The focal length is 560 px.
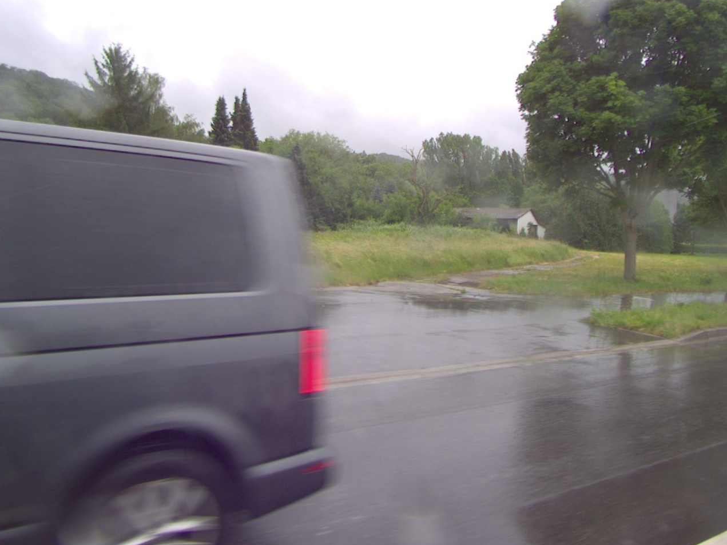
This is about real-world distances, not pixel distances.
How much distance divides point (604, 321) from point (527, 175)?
45.8 feet

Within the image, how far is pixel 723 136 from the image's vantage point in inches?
740

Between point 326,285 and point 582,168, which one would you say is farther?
point 582,168

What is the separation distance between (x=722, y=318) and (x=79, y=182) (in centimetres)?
5254

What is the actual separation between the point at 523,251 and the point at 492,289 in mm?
21826

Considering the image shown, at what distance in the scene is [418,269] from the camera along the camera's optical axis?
304 centimetres

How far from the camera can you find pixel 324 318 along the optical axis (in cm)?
257

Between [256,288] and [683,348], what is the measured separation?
431 inches

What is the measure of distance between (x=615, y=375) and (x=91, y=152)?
46828 millimetres

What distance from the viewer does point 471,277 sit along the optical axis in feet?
68.1

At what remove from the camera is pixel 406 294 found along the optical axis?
2.93 meters

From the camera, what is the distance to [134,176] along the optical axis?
5226 centimetres

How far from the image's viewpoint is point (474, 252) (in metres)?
28.6

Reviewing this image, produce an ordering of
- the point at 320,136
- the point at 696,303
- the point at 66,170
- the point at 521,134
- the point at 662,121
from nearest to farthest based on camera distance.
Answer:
the point at 696,303, the point at 662,121, the point at 521,134, the point at 66,170, the point at 320,136

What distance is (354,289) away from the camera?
2802 mm

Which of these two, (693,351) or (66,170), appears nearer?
(693,351)

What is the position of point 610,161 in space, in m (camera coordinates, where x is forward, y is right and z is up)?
(23.33, 9.77, 4.28)

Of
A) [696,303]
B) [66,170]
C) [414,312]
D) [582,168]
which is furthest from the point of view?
[66,170]

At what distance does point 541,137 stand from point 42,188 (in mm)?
51870

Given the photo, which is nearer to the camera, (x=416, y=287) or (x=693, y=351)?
(x=416, y=287)

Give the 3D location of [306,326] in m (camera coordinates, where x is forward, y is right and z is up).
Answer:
(2.58, -0.26, -0.24)

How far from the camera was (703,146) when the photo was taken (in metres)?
21.7

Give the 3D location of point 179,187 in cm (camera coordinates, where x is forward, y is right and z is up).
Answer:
(5726, -1931, 852)
